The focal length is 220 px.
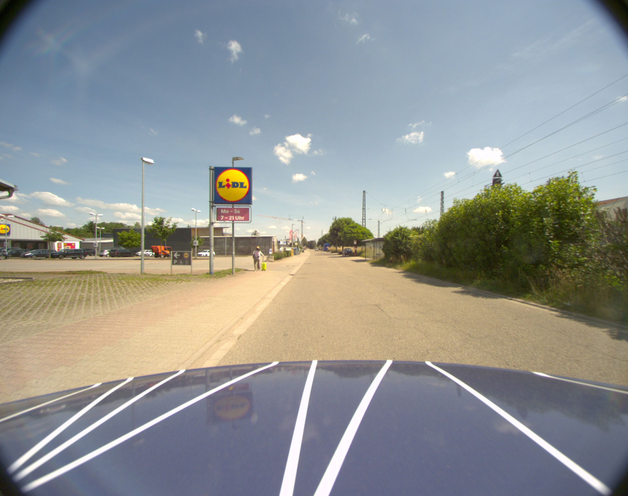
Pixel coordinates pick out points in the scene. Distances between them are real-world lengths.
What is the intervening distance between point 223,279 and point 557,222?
41.6ft

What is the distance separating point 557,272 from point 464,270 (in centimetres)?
333

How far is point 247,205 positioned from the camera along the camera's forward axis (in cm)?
1151

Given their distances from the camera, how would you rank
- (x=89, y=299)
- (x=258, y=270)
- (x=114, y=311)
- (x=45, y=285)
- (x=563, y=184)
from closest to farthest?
(x=114, y=311)
(x=563, y=184)
(x=89, y=299)
(x=45, y=285)
(x=258, y=270)

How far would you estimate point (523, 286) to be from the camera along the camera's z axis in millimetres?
6560

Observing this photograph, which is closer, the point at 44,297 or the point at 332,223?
the point at 44,297

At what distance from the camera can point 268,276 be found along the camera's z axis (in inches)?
504

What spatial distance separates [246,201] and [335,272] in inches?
284

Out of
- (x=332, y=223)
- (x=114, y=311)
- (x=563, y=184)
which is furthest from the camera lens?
(x=332, y=223)

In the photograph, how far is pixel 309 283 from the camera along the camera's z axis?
10747mm

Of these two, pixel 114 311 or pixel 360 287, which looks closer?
pixel 114 311

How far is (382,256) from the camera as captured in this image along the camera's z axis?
21.4 m

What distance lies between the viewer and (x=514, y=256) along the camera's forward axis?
6853 mm

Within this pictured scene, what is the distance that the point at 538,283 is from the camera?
6.25 meters

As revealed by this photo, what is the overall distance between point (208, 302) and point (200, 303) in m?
0.19

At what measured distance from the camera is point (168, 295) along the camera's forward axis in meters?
7.49

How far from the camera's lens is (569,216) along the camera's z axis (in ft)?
19.4

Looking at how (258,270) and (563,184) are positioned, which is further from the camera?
(258,270)

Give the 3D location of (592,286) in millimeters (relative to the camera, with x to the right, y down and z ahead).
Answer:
(6890, 892, 5485)

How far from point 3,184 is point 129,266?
12708 mm

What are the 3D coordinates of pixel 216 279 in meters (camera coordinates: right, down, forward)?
(-4.83, 1.43, 10.80)

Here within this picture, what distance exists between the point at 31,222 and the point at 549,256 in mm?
79840

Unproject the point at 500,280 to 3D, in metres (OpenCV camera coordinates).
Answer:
(6.73, 1.10, 8.01)
